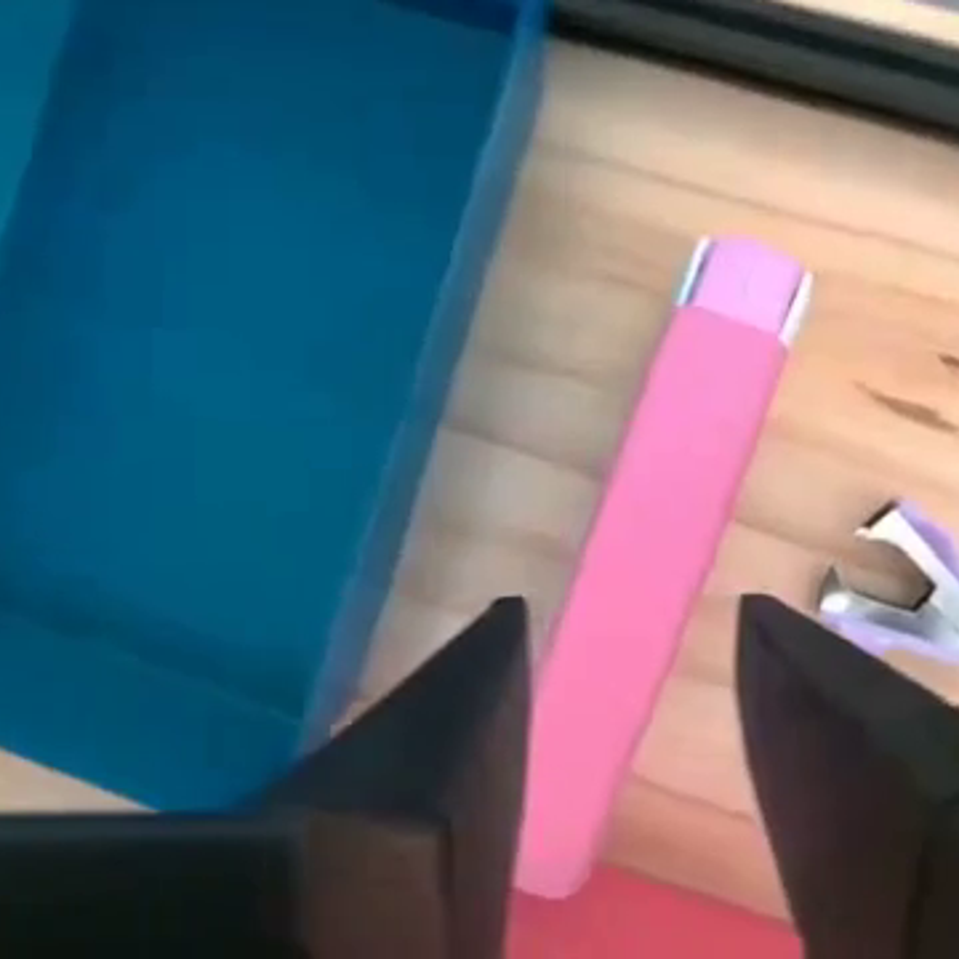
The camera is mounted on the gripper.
[request] Is the fingertip distance to the pink stapler at pixel [691, 435] shorter than 31 cm? Reply YES or NO.
[reply] YES.
[request] The gripper must shift which way to line up with the purple staple remover, left or right?
[reply] The side of the gripper that the purple staple remover is on is the right.
[request] What distance along the pointing axis separates the jaws from the purple staple remover?
[reply] Measured along the approach axis, the fingertips are short of the purple staple remover by 12.9 cm.
